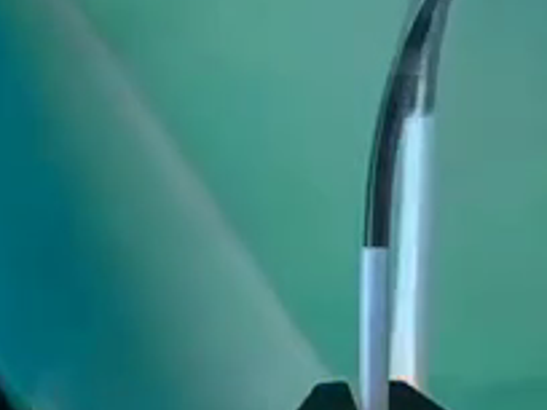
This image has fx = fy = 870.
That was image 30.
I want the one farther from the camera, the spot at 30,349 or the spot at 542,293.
The spot at 542,293 is the farther one.
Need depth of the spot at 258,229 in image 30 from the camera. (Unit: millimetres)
The spot at 258,229 in image 30 sits about 190mm away.
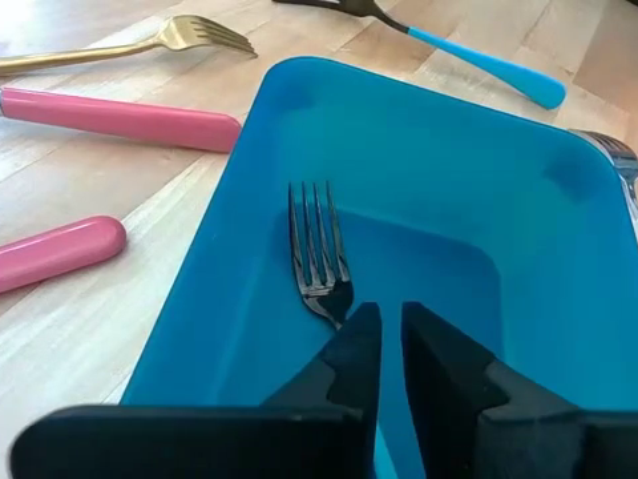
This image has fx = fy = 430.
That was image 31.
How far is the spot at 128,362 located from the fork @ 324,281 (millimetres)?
Somewhere around 75mm.
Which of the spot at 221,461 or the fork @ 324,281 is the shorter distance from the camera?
The spot at 221,461 is closer to the camera.
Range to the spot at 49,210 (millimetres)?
The depth is 177mm.
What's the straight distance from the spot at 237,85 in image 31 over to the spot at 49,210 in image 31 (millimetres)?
Close to 113mm.
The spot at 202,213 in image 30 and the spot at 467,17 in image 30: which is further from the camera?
The spot at 202,213 in image 30, by depth.
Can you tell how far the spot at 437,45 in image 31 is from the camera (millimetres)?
279mm, roughly.
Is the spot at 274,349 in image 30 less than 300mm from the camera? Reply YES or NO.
YES
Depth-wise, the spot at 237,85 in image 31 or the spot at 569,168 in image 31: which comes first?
I'd say the spot at 569,168 in image 31.
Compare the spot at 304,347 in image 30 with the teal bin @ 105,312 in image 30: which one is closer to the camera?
The teal bin @ 105,312 in image 30, I think.
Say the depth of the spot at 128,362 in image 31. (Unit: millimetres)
Close to 149mm.
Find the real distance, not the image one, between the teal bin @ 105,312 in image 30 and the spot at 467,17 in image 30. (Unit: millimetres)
It comes to 87mm.
